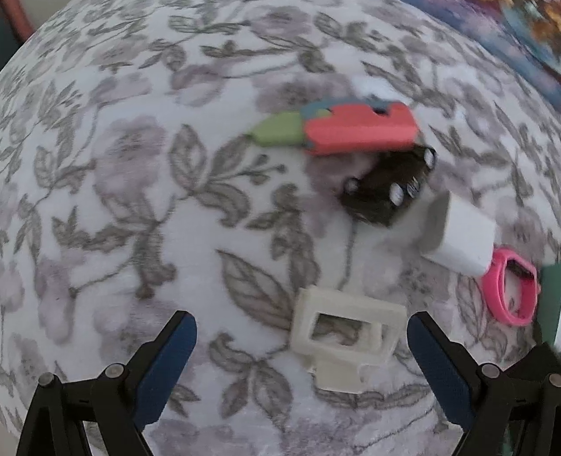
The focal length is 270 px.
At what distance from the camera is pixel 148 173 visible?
160 millimetres

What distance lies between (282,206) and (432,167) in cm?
9.5

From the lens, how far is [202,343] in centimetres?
13.6

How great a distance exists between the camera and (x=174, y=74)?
0.604ft

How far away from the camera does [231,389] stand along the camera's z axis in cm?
12.9

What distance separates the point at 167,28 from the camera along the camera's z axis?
0.204 m

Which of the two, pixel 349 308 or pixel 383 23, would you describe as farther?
pixel 383 23

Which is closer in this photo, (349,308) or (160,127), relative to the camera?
(349,308)

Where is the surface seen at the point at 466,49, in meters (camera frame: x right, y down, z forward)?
(0.216, -0.220, 0.216)

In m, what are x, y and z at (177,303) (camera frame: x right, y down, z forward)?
(-0.058, 0.042, 0.141)

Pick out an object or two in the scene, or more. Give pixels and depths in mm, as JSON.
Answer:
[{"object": "toy car", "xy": [386, 191], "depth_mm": 124}, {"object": "floral cloth", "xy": [133, 183], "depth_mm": 158}]

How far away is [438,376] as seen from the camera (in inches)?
2.88

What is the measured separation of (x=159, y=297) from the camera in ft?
0.463

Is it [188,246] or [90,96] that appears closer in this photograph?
[188,246]

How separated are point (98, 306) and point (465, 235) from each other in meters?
0.225

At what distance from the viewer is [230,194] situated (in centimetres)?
15.8

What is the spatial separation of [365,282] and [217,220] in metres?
0.091

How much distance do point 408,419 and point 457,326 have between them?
0.068 metres
